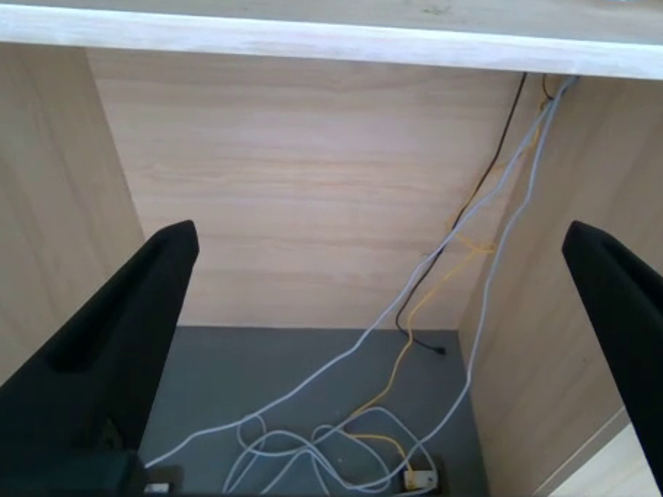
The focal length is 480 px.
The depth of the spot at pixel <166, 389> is 1.223 m.
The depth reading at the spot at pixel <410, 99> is 0.859 m.
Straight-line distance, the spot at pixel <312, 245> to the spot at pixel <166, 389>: 0.519 m.
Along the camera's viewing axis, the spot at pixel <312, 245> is 1.114 m out.
